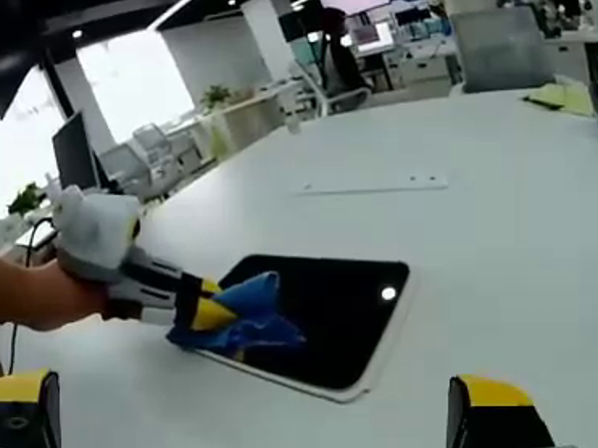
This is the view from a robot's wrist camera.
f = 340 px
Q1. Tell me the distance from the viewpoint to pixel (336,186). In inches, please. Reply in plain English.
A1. The estimated depth of pixel (336,186) from the camera is 22.8 inches.

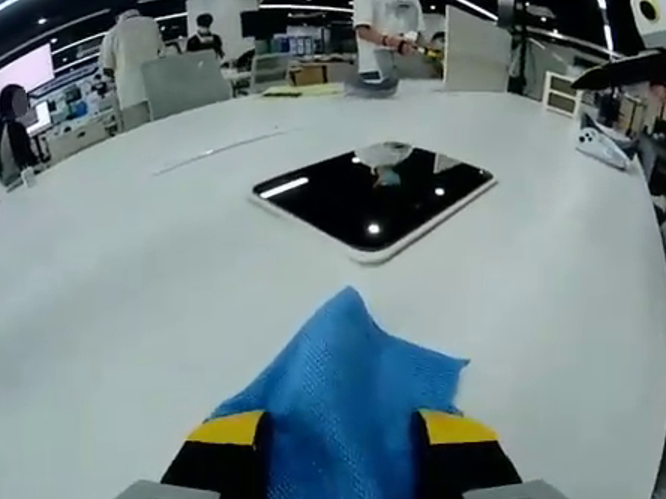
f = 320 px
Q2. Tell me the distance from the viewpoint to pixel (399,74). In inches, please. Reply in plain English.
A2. The estimated depth of pixel (399,74) from the camera is 59.2 inches.

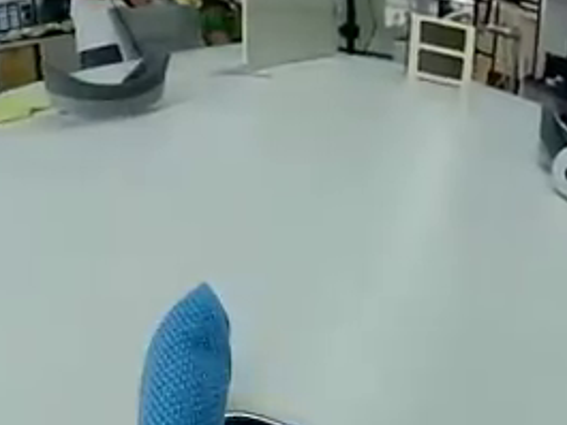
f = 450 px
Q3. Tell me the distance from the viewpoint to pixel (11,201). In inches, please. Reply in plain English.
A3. The estimated depth of pixel (11,201) from the camera is 12.2 inches.

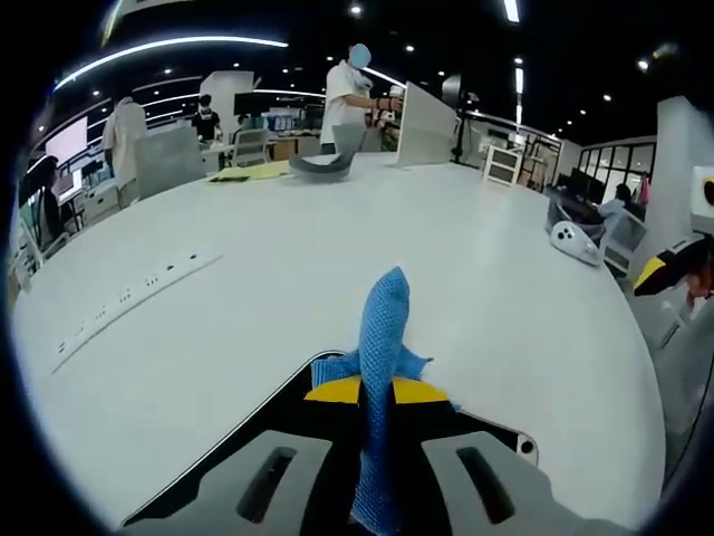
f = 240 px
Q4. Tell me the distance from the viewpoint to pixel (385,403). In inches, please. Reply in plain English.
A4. The estimated depth of pixel (385,403) from the camera is 3.6 inches.

